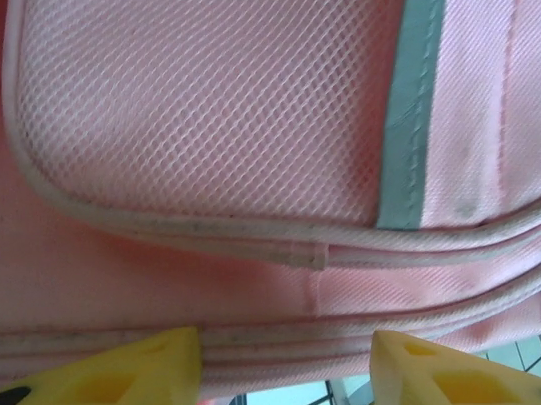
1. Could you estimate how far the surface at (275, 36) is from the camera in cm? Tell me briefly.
The surface at (275, 36) appears at a camera distance of 8.4 cm.
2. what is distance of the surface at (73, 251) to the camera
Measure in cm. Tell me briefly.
The surface at (73, 251) has a depth from the camera of 9.1 cm.
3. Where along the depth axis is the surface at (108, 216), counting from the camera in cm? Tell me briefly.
The estimated depth of the surface at (108, 216) from the camera is 8.4 cm.
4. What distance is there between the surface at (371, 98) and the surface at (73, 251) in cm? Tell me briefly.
The straight-line distance between the surface at (371, 98) and the surface at (73, 251) is 7.6 cm.
